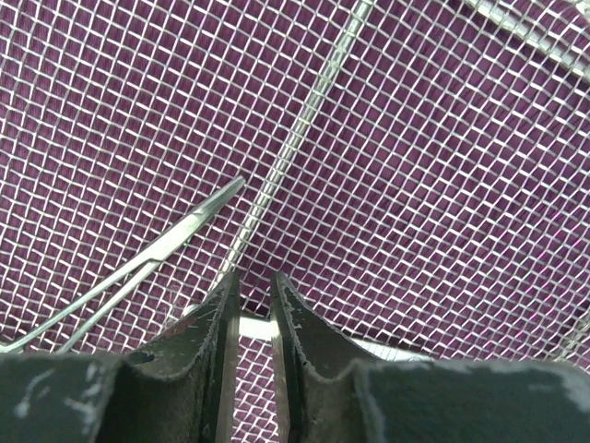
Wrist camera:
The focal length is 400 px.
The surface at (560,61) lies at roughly 6 inches from the camera.
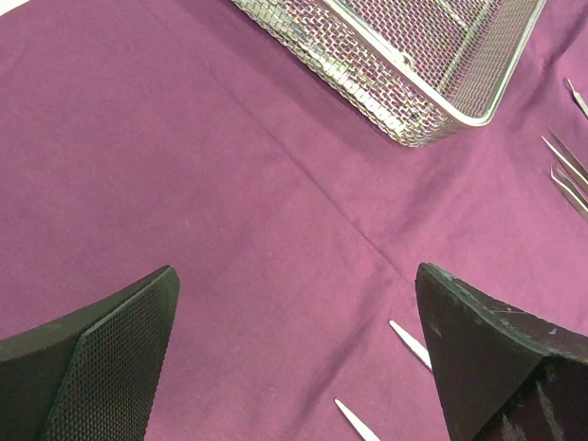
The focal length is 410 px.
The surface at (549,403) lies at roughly 3 inches from the camera.
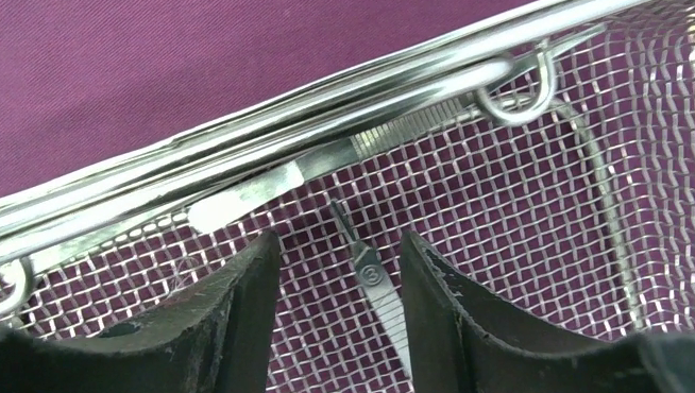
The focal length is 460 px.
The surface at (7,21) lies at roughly 5 inches from the camera.
